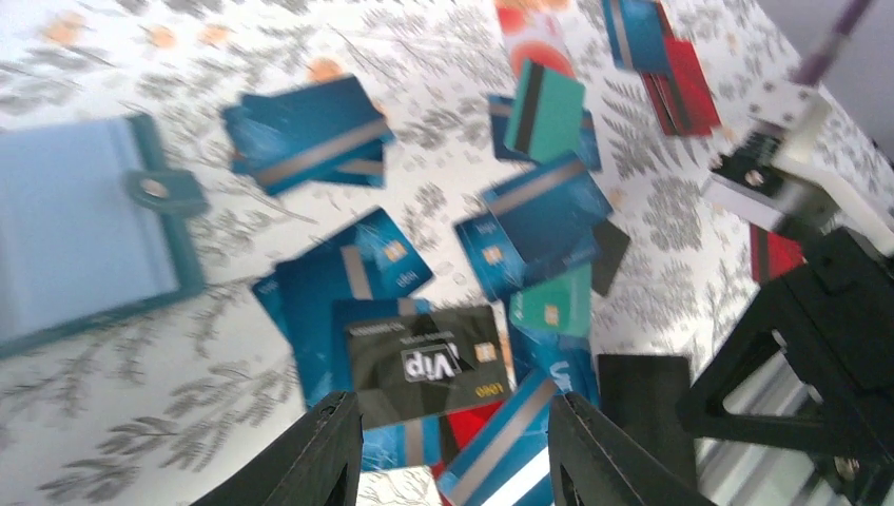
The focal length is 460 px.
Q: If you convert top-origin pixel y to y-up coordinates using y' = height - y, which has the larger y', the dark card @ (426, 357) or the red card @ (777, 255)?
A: the red card
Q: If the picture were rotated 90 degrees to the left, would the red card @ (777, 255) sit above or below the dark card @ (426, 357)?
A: above
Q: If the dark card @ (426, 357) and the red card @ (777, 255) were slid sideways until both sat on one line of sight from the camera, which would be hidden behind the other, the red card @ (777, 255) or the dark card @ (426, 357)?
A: the red card
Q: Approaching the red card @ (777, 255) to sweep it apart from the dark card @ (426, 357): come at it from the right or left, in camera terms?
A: left
